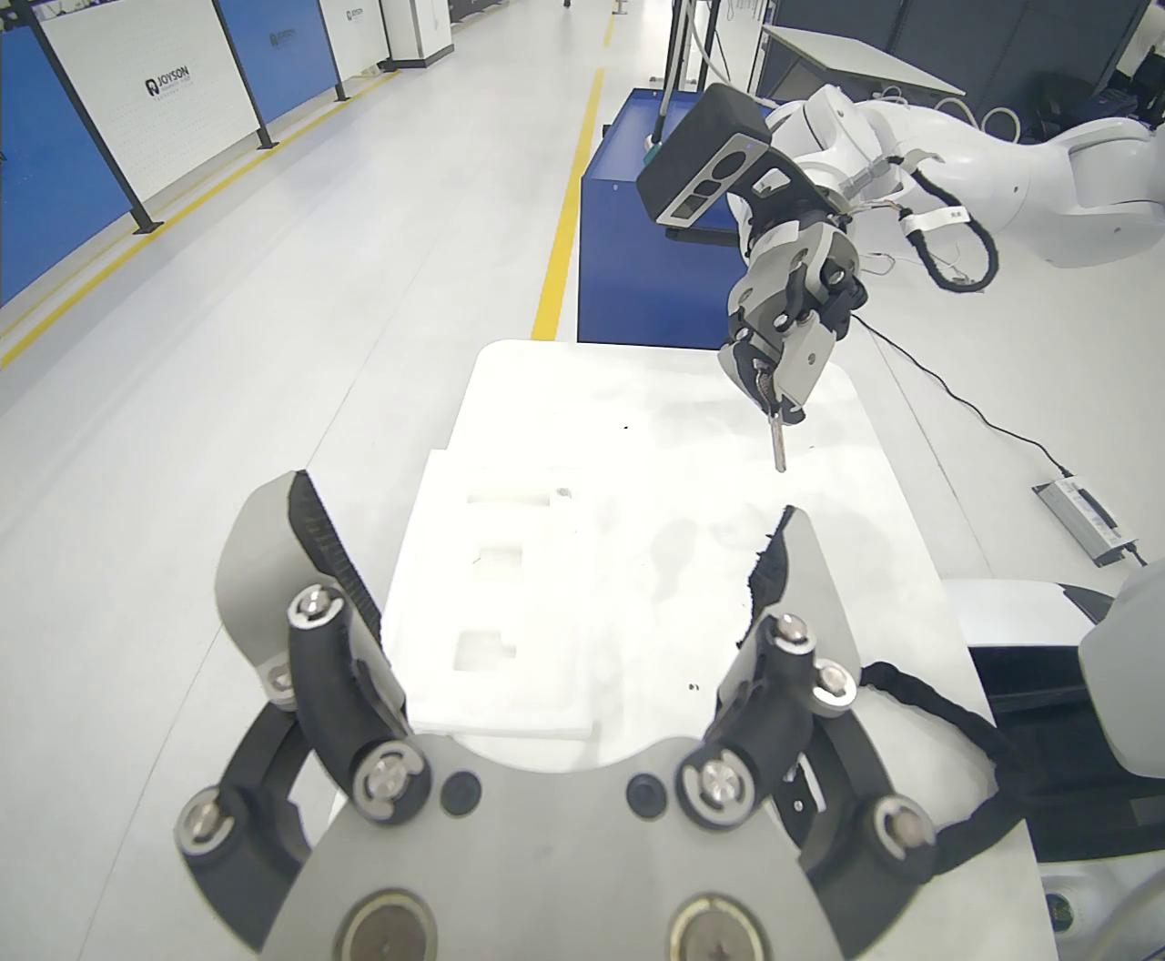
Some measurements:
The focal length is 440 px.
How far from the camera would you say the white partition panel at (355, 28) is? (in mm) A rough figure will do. 3951 mm
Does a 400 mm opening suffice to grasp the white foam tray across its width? yes
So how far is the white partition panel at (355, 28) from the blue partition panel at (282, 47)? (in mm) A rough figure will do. 1313 mm
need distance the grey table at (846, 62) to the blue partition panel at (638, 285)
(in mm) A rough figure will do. 2122 mm
